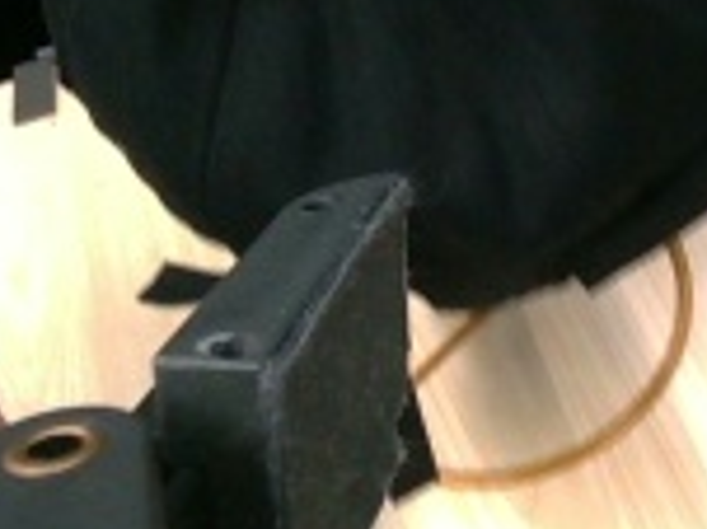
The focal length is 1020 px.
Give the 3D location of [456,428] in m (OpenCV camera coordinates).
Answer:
(0.041, 0.062, 0.398)

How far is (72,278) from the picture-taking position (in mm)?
502

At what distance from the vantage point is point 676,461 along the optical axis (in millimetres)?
362

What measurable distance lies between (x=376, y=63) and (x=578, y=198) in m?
0.055

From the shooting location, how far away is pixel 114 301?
48.7 centimetres

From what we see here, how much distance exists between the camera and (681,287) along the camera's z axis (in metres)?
0.399

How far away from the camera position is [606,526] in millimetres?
359

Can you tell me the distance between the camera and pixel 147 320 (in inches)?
18.68

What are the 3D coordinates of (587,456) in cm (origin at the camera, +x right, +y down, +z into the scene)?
(8.6, 7.1, 37.5)

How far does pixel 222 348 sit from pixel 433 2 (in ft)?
0.534

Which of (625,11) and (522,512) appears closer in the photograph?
(625,11)

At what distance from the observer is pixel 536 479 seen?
14.83 inches

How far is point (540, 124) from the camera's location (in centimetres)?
22.5

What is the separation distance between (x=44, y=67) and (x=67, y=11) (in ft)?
1.162

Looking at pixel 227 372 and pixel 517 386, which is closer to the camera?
pixel 227 372

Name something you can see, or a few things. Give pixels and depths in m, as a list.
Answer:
- cap (409,2): 0.224 m

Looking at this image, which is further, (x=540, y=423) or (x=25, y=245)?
(x=25, y=245)
